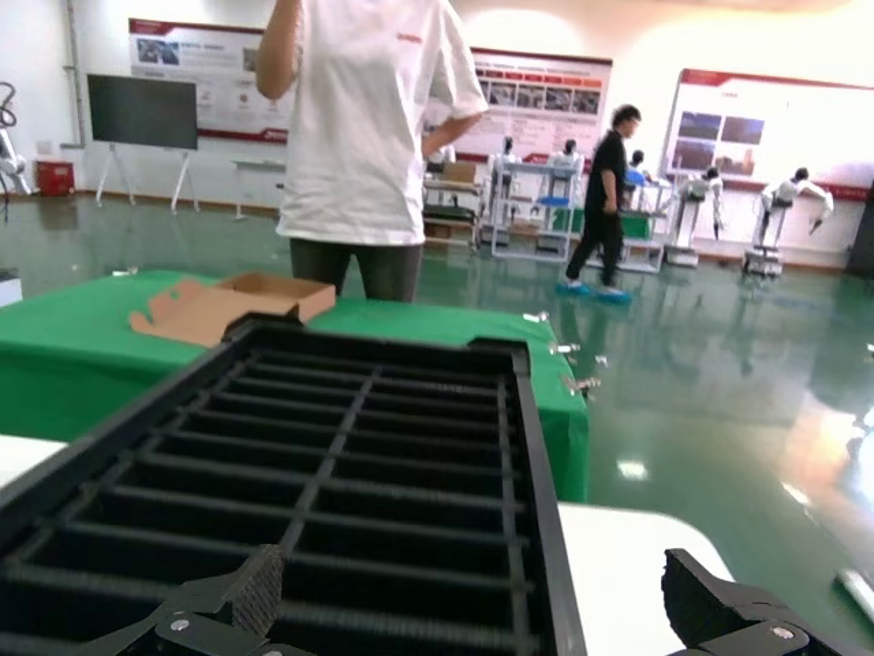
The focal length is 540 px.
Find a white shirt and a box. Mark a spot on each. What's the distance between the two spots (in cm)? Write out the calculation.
White shirt: at (377, 58), depth ≈ 123.8 cm
Box: at (193, 313), depth ≈ 110.7 cm
Difference across the image ≈ 70.3 cm
Depth difference = 123.8 - 110.7 = 13.1 cm
Straight-line distance = √(difference across the image² + depth difference²) = √(70.3² + 13.1²) = 71.5 cm
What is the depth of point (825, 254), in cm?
657.9
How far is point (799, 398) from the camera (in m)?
2.952
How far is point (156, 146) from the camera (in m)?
6.719
